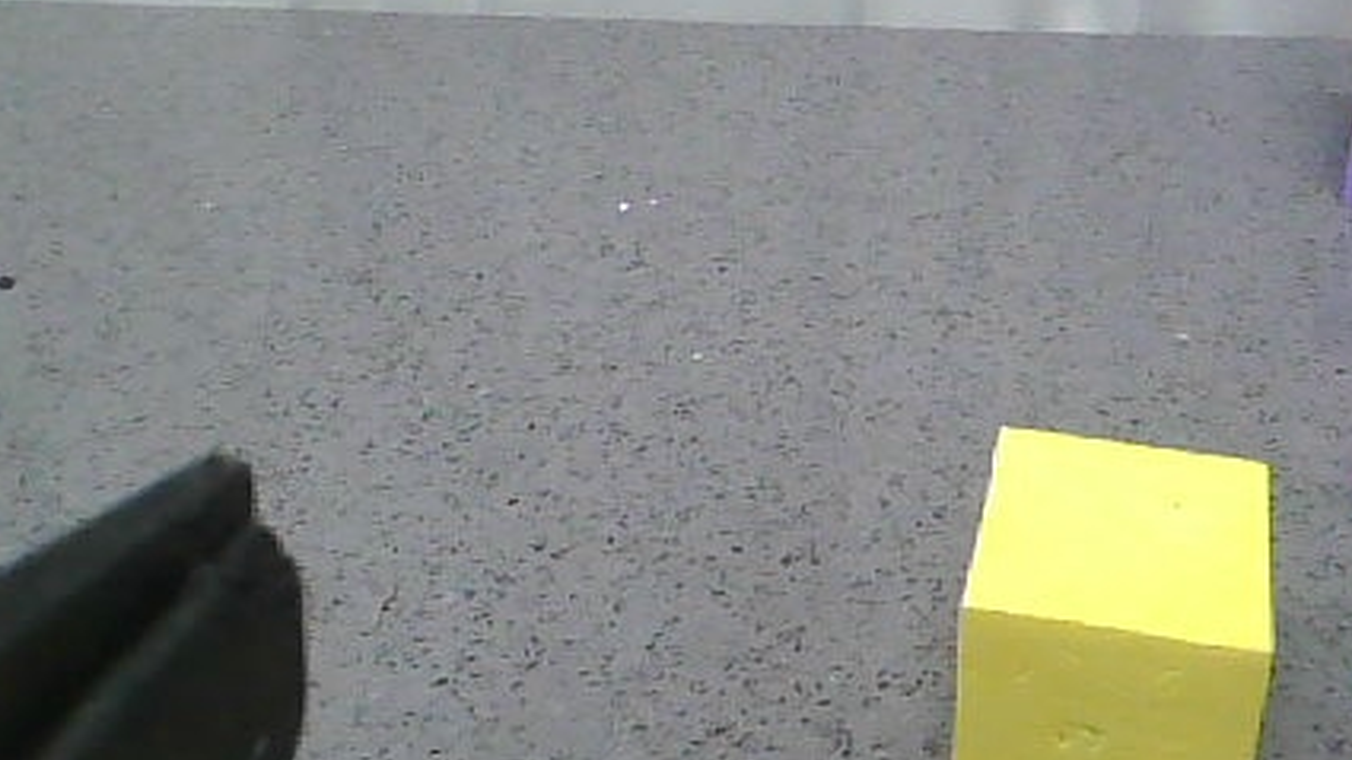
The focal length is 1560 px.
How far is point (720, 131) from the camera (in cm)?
63.0
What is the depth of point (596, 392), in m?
0.470
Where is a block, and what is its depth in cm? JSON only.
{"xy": [1118, 615], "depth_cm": 30.2}
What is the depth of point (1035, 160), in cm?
61.0
